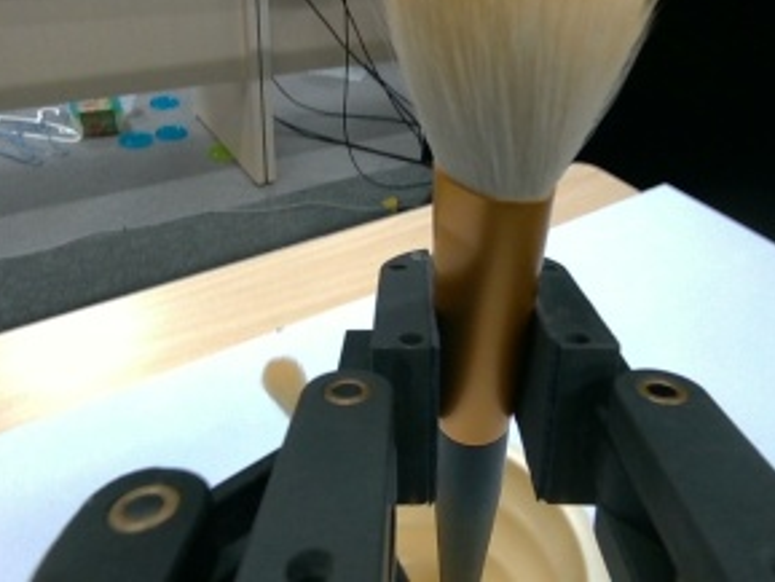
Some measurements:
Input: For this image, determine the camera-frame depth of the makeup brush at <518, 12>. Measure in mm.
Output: 63 millimeters
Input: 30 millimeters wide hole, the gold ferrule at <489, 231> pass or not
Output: yes
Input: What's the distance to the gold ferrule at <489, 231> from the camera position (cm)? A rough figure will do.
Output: 8 centimeters
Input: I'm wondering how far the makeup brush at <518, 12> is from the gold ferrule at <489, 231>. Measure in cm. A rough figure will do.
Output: 3 centimeters
